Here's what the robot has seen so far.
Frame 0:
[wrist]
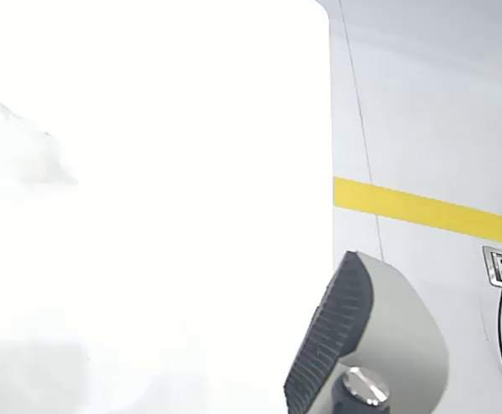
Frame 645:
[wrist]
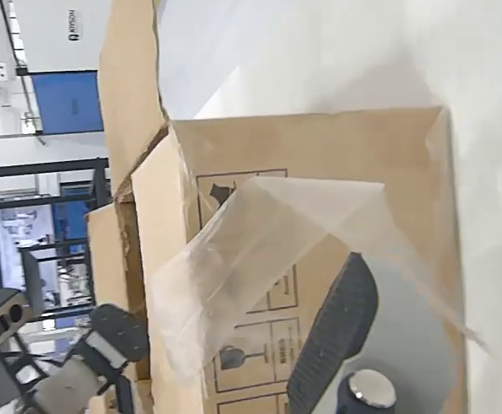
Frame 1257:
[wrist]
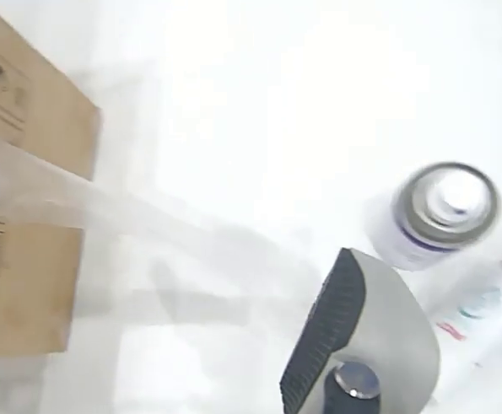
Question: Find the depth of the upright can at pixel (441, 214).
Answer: 21.6cm

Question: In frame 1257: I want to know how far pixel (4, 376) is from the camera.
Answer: 34.3cm

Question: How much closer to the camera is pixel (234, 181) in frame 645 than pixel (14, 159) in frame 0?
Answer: 3.3cm

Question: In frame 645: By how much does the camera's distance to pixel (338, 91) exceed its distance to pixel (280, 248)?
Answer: 14.5cm

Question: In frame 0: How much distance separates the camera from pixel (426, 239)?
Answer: 117.5cm

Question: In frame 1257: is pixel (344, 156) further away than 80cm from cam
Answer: nope

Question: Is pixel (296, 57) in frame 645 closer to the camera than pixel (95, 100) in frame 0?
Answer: nope

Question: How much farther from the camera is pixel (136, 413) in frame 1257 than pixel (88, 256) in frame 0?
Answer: 8.2cm

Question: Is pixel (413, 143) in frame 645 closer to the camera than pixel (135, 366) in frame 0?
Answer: nope

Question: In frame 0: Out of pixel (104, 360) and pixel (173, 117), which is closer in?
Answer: pixel (104, 360)

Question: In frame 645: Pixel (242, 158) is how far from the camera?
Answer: 21.9cm

